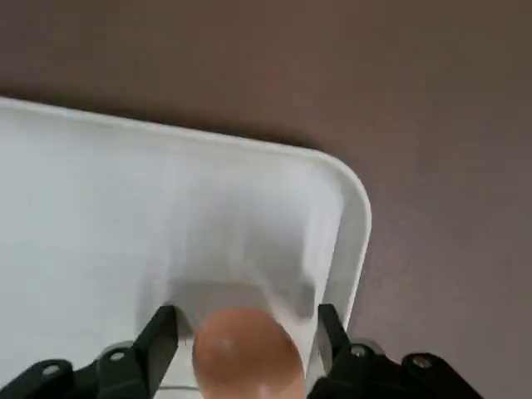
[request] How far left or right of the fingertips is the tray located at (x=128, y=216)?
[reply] 5.3 cm to the left.
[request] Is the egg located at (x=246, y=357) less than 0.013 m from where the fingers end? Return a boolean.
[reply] false
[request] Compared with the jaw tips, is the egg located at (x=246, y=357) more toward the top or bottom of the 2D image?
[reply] Bottom.
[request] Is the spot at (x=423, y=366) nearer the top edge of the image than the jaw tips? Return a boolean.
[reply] False.
